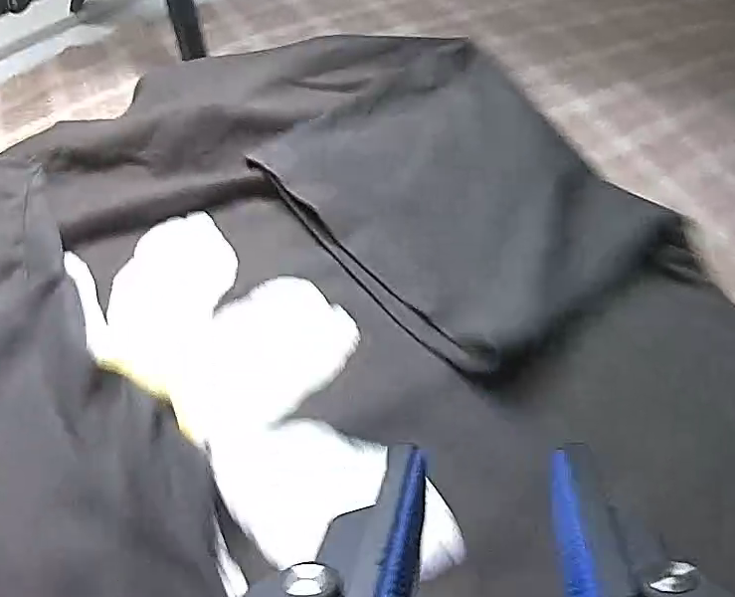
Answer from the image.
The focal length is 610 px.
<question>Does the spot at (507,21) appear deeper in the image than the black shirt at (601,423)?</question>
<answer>Yep.</answer>
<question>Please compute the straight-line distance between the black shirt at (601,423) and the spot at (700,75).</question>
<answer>Around 33.2 cm.</answer>
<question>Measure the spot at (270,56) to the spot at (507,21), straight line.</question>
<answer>Around 20.1 cm.</answer>
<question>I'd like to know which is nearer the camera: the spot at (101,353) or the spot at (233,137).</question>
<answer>The spot at (101,353).</answer>
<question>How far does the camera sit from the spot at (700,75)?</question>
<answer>Around 38.8 cm.</answer>
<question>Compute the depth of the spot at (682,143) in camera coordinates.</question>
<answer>Around 34.2 cm.</answer>
